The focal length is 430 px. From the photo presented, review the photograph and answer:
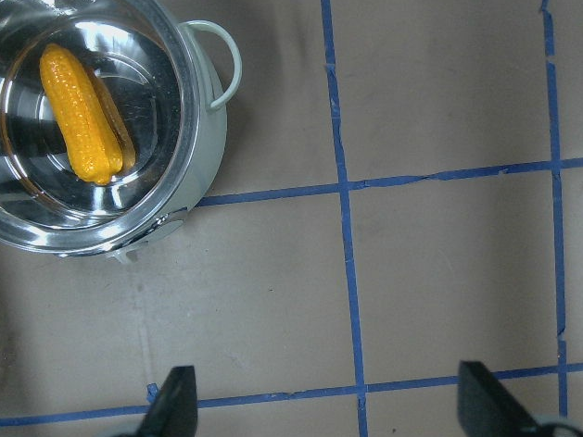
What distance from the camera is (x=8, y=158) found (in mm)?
406

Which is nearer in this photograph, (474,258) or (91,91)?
(91,91)

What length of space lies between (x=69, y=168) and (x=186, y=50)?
188 mm

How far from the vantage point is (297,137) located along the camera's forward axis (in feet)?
1.558

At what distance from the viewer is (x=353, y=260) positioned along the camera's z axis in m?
0.490

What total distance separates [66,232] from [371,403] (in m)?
0.380

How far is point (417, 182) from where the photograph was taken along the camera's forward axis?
1.570 feet

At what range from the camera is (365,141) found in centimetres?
47.4

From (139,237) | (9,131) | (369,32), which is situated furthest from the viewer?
(369,32)

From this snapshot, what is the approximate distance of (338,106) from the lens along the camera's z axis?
0.470m

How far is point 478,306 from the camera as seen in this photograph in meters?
0.494

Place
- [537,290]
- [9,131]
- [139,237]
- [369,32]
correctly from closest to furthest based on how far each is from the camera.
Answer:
[139,237] → [9,131] → [369,32] → [537,290]

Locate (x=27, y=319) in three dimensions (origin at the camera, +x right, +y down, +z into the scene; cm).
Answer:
(-30.9, 11.9, 50.2)

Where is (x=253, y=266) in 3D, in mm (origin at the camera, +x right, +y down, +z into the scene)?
(-44, 55, 492)

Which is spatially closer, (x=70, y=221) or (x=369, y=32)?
(x=70, y=221)

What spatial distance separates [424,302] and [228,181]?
26.5 centimetres

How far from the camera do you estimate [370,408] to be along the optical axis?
0.509 m

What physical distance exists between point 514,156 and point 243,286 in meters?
0.339

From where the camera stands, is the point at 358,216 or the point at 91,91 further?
the point at 358,216

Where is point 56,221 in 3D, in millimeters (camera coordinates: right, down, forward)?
(-213, 3, 389)

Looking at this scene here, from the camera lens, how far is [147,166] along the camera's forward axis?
1.450ft

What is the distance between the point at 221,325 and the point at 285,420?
13.9 centimetres

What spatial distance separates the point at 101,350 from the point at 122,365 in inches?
1.19
